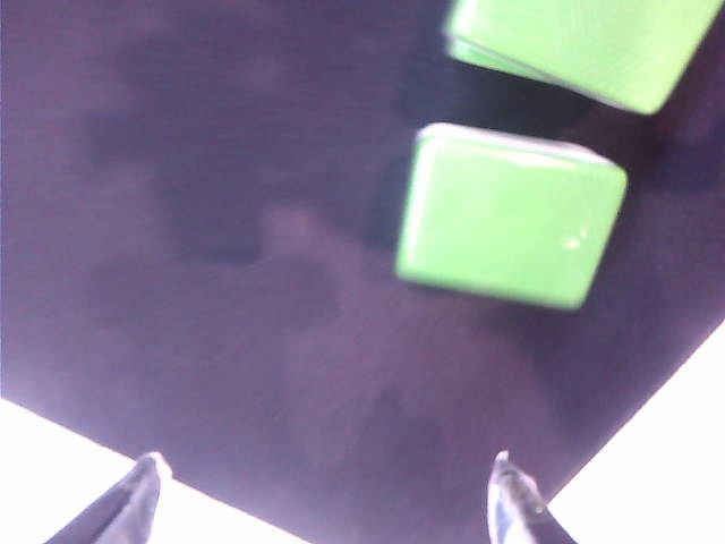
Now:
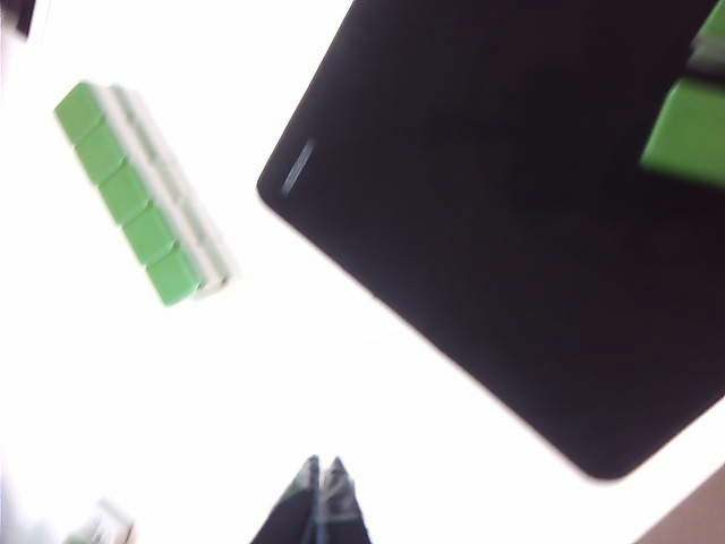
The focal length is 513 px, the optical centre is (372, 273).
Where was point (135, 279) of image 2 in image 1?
out of view
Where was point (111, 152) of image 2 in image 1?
out of view
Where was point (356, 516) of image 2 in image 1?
on the gripper
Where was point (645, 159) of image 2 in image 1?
[399, 268]
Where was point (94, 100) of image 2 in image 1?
out of view
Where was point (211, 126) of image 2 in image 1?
out of view
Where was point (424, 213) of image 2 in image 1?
[120, 325]
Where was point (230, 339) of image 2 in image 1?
out of view
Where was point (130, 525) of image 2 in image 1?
out of view
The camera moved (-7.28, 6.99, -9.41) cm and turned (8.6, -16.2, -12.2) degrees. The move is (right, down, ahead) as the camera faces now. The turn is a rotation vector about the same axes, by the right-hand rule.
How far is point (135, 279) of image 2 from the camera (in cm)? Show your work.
In image 1: out of view, so can't triangulate
Estimated depth ≈ 42.2 cm
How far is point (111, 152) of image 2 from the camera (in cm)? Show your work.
In image 1: out of view, so can't triangulate
Estimated depth ≈ 34.2 cm
